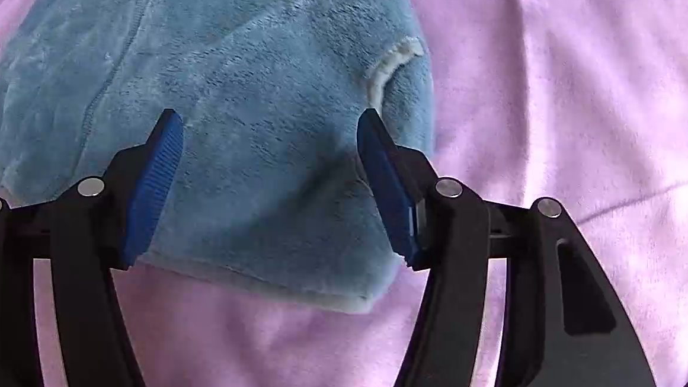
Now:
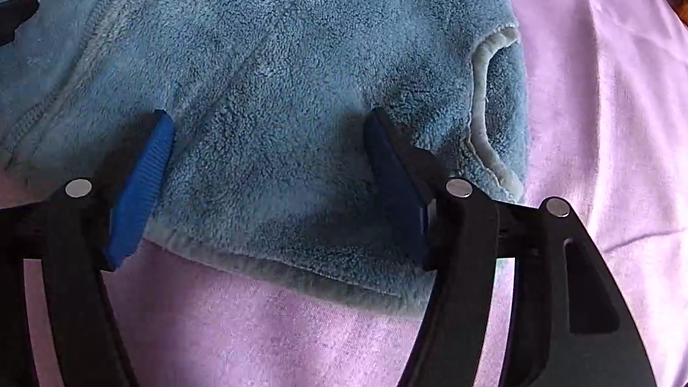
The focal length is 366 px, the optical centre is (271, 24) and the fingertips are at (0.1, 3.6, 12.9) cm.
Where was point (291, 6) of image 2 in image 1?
[212, 74]
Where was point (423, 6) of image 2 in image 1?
[325, 47]
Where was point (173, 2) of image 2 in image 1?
[133, 90]
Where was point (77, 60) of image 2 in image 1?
[81, 151]
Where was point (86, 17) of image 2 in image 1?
[83, 119]
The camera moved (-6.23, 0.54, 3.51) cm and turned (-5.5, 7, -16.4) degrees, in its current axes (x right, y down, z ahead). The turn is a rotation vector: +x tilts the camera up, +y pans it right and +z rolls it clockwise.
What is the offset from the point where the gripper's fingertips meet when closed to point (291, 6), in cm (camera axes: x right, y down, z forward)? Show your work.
Same point in image 1: (212, 74)
Lens distortion: small
With the camera's turn undone = (212, 74) rotated by (5.5, -7, 16.4) degrees = (159, 14)
Parallax in x = 159 - 291 = -132 px
Pixels from centre = 159 - 271 = -112 px
Depth = (focal length × move right - pixels from centre × move ahead) / parallax = (366 × (-6.23) - (-112) × 3.51) / (-132) = (-2280.18 - (-393.12)) / (-132) = -1887.06 / (-132) = 14.3 cm
Right of the camera = (x - centre x) × depth / focal length = (291 - 271) × 14.3 / 366 = 0.8 cm
Down from the camera = (y - centre y) × depth / focal length = (6 - 24) × 14.3 / 366 = -0.7 cm
Offset = (right, down, depth) - fingertips = (0.8, -0.7, 14.3) - (0.1, 3.6, 12.9) = (0.7, -4.3, 1.4) cm
If I closed now, would that point be between the fingertips? no
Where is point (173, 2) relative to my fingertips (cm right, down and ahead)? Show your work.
Same point in image 1: (133, 90)
Lens distortion: too large to triangulate
Depth by eye ≈ 14.3 cm
Right of the camera = (x - centre x) × depth / focal length = (173 - 271) × 14.3 / 366 = -3.8 cm
Down from the camera = (y - centre y) × depth / focal length = (2 - 24) × 14.3 / 366 = -0.9 cm
Offset = (right, down, depth) - fingertips = (-3.8, -0.9, 14.3) - (0.1, 3.6, 12.9) = (-3.9, -4.5, 1.4) cm
If I closed now, would that point be between the fingertips? no
